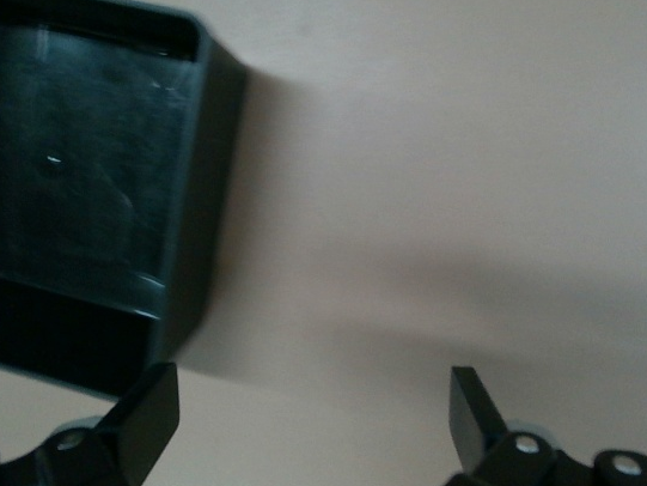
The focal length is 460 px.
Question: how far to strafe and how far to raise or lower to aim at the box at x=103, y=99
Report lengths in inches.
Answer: left: 7.2in, then up: 4.8in

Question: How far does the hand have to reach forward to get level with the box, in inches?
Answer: about 8.5in

